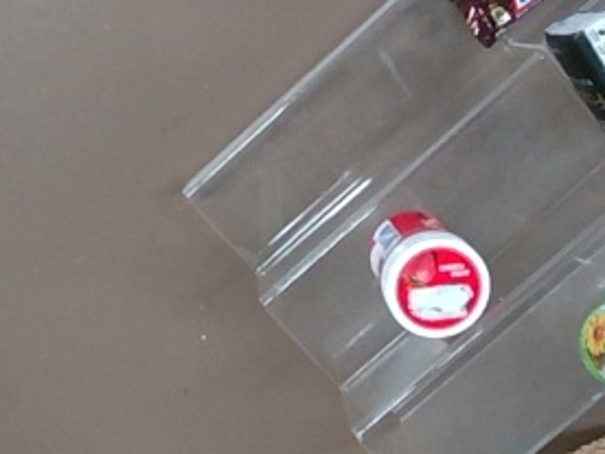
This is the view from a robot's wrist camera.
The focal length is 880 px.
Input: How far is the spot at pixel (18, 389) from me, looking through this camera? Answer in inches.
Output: 25.3in
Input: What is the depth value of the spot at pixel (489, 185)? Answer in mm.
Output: 611mm
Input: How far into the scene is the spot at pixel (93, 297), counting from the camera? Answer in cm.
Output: 62.7cm
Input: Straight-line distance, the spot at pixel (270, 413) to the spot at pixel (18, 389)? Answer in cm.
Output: 18.6cm
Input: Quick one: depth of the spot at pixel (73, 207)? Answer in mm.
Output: 613mm
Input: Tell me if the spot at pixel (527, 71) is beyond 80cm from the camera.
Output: no
